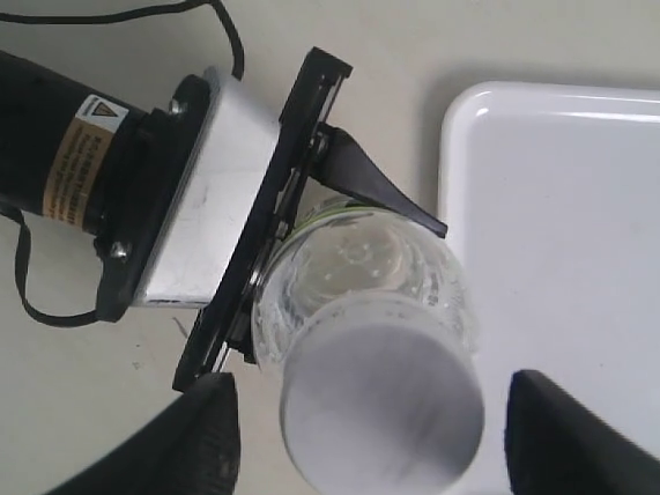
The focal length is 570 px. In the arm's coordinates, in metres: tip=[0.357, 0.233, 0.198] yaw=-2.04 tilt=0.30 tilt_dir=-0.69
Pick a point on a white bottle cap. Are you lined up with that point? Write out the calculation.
White bottle cap: at (382, 426)
Spot straight below the gripper: (375, 415)
Offset right in the picture ≈ 0.000 m
Offset up in the picture ≈ 0.002 m
Picture right, in the arm's axes = (cos(yaw), sin(yaw)) = (cos(-2.04), sin(-2.04)) = (-0.452, -0.892)
Picture up, in the arm's axes = (-sin(yaw), cos(yaw)) = (0.892, -0.452)
Move = offset right × picture right + offset up × picture up = 0.000 × (-0.452, -0.892) + 0.002 × (0.892, -0.452) = (0.002, -0.001) m
New position = tip + move = (0.357, 0.233) + (0.002, -0.001) = (0.359, 0.232) m
Distance to move = √(0.002² + (-0.001)²) = 0.002 m
Lined up (within 0.02 m)? 0.002 < 0.02, so yes
